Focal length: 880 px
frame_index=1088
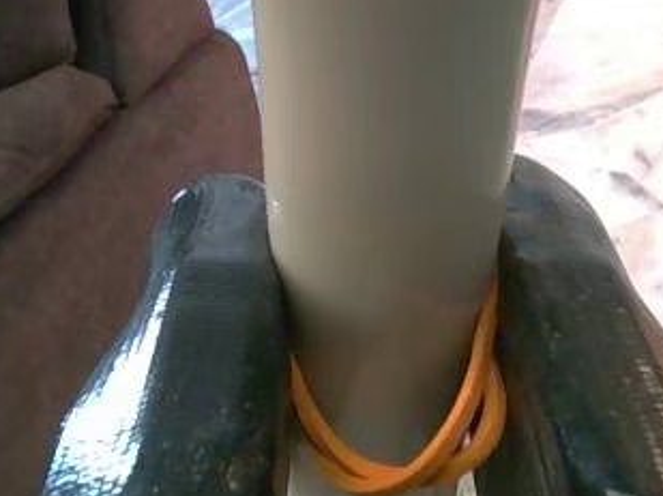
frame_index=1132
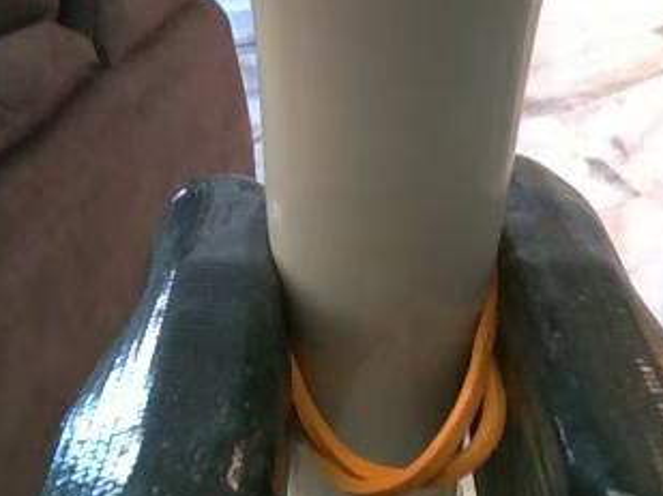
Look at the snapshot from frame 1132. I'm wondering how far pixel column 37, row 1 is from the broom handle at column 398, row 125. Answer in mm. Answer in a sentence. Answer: Between the broom handle at column 398, row 125 and pixel column 37, row 1, the distance is 886 millimetres.
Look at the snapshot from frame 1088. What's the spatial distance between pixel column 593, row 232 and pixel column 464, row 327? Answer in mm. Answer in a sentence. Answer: distance from pixel column 593, row 232 to pixel column 464, row 327 is roughly 22 millimetres
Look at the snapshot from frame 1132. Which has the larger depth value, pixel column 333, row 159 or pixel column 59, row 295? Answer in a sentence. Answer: For pixel column 333, row 159 versus pixel column 59, row 295, the deeper object is pixel column 59, row 295.
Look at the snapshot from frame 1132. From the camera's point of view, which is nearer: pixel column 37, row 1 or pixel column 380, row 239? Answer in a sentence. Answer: In the depth comparison of pixel column 37, row 1 and pixel column 380, row 239, the closer one is pixel column 380, row 239.
